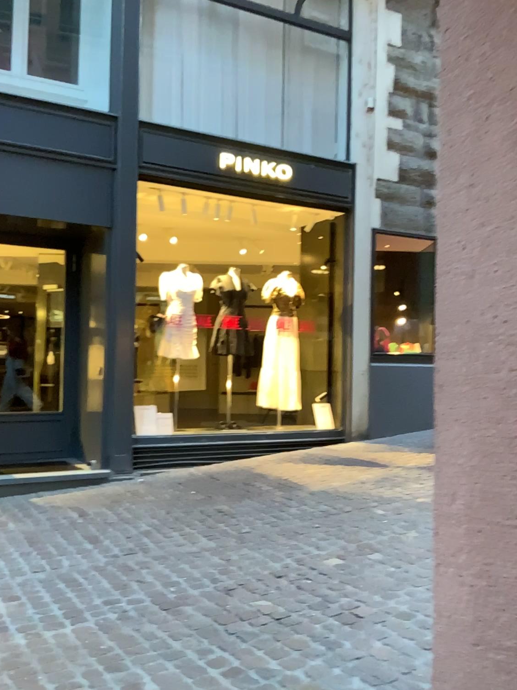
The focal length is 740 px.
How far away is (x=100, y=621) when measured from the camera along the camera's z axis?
10.6ft

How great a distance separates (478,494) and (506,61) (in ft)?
3.48

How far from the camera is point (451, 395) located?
1873 millimetres

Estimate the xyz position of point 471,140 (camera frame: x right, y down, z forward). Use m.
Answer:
(0.54, -0.52, 1.85)

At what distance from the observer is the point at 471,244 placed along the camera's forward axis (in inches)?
72.4

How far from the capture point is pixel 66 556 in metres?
4.30

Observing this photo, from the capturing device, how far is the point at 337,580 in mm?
3576

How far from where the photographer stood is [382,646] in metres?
2.80

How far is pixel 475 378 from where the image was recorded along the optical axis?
1811 millimetres

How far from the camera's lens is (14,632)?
319cm

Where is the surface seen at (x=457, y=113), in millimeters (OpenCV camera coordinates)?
(514, -597, 1880)

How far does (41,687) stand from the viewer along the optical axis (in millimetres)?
2653

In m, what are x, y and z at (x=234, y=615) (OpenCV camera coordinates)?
(-0.10, 1.18, 3.22)
